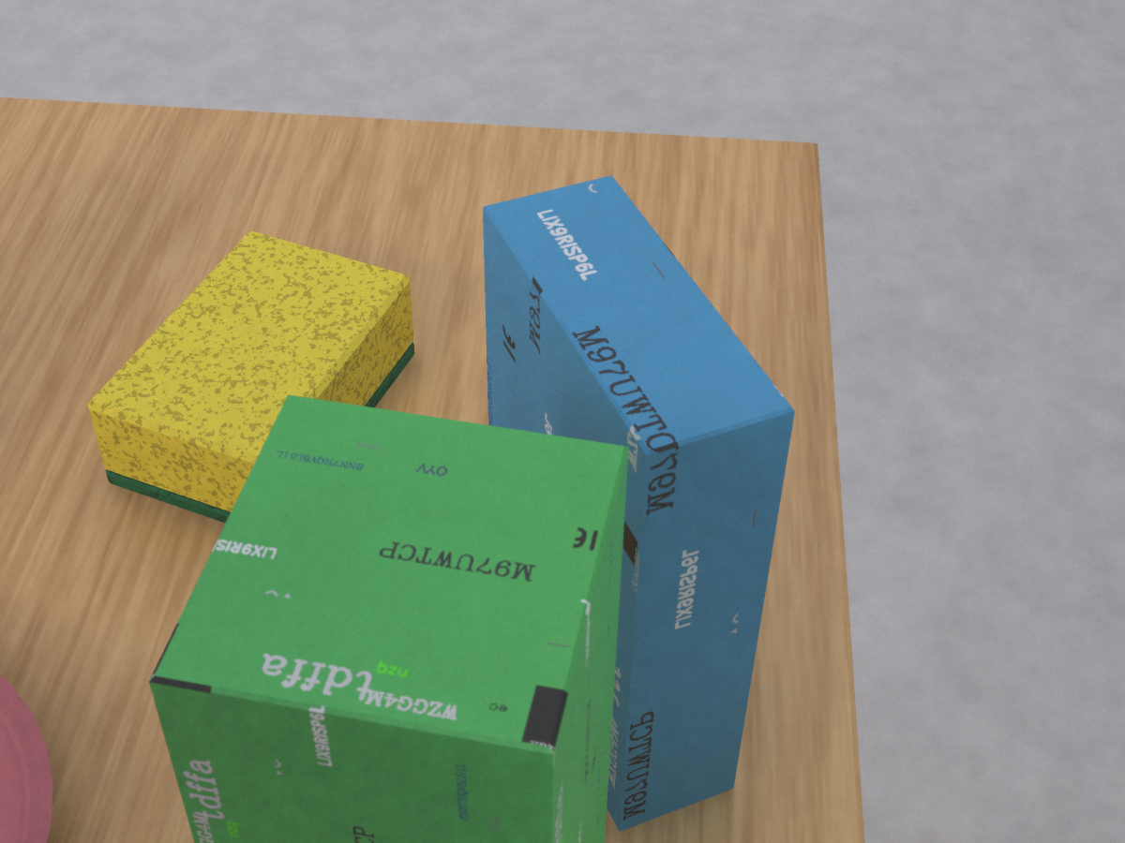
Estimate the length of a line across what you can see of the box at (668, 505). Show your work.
Real span ≈ 16.3 cm
Endpoints: (570, 185), (741, 740)
Apparent span = √((741 - 570)² + (740 - 185)²) = 581 px
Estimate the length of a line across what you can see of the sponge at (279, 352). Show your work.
Real span ≈ 11.5 cm
Endpoints: (146, 495), (364, 263)
Apparent span = √((364 - 146)² + (495 - 263)²) = 318 px
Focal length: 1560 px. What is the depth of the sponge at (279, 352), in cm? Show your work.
Depth = focal length × real span / apparent span = 1560 × 11.5 / 318 = 56.4 cm
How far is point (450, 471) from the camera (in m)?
0.30
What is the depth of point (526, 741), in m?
0.25
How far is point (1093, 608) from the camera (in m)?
1.51
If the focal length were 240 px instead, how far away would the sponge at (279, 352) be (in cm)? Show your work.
Depth = focal length × real span / apparent span = 240 × 11.5 / 318 = 8.7 cm
